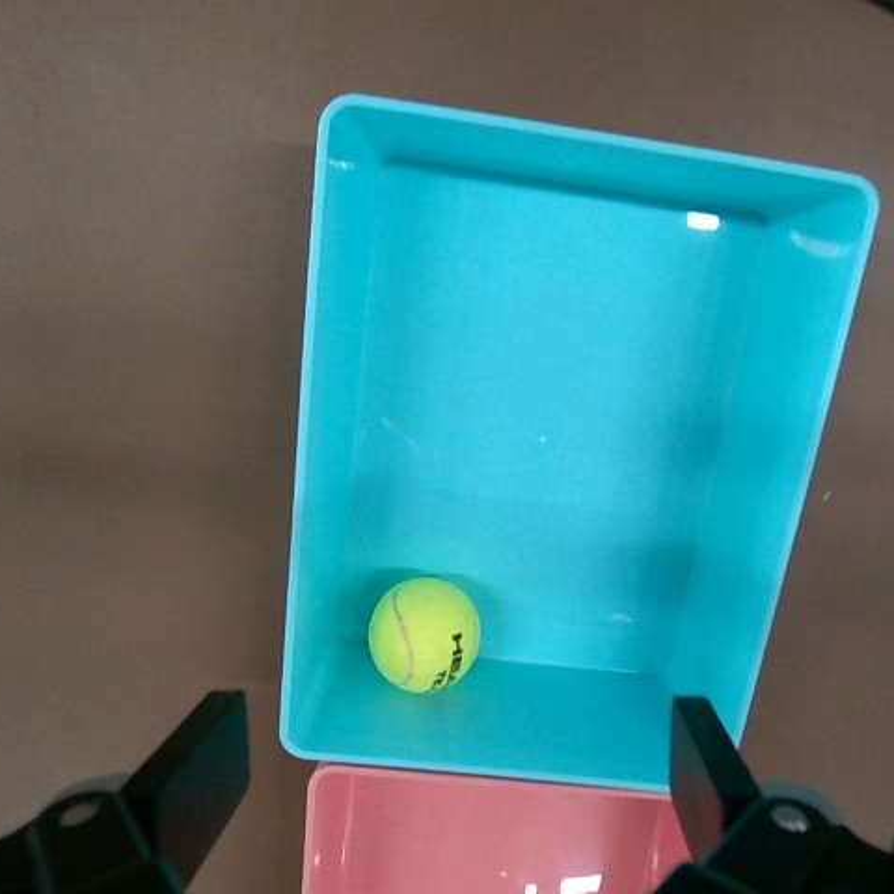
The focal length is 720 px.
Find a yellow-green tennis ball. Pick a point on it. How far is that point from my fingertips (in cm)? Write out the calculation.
Where the fingertips would meet: at (465, 712), depth ≈ 16.4 cm
Yellow-green tennis ball: at (423, 632), depth ≈ 40.1 cm
Ahead = object depth − fingertip depth = 40.1 − 16.4 = 23.7 cm
Right of the fingertips ≈ -3.9 cm
Down from the fingertips ≈ 4.2 cm
Total distance = √(ahead² + right² + down²) = √(23.7² + (-3.9)² + 4.2²) = 24.4 cm
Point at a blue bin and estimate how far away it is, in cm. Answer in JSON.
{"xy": [576, 334], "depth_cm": 41.9}
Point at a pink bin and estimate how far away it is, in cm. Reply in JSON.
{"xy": [386, 829], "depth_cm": 50.3}
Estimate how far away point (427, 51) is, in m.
0.38
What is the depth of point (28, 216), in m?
0.39
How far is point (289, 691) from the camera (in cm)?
36.6
